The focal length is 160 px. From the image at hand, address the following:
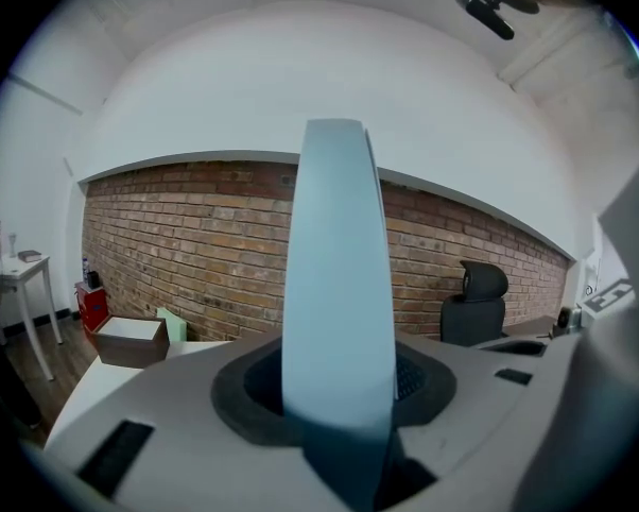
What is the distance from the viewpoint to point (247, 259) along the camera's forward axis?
25.55 inches

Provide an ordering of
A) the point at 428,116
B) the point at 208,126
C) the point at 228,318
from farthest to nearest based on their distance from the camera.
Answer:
the point at 228,318, the point at 208,126, the point at 428,116

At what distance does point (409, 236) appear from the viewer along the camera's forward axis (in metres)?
0.631

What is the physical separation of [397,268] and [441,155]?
1.629ft

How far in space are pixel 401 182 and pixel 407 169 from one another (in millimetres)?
80

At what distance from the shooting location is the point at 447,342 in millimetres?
431

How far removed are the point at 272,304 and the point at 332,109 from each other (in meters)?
0.804

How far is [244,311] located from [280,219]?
43.5 cm

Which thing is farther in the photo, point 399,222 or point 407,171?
point 399,222

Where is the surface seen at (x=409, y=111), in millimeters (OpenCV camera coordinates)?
(346, -574, 437)

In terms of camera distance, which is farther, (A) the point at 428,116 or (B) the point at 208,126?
(B) the point at 208,126

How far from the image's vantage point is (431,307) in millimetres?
649

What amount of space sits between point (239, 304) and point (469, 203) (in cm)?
114.8

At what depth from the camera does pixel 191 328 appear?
26.65 inches

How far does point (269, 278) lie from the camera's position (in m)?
0.653

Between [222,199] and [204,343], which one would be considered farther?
[222,199]

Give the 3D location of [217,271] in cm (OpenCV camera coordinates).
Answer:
(-45.8, 7.1, 65.4)

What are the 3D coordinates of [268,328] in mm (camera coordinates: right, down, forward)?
(-230, 324, 667)

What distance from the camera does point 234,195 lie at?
0.632 m

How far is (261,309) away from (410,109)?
40.91 inches

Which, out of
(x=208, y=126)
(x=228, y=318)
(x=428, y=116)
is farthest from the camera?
(x=228, y=318)

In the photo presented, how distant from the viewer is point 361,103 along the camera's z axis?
0.447 metres

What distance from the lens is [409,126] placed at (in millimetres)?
447
